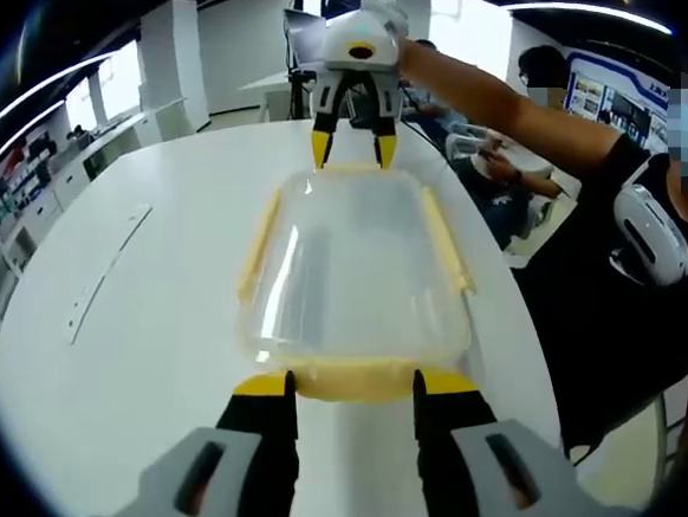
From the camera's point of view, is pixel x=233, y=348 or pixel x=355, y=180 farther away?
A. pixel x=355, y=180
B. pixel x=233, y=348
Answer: A.
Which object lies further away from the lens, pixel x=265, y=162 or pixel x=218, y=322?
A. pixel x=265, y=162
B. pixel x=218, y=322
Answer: A.
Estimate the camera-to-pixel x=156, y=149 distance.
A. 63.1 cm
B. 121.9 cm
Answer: A.
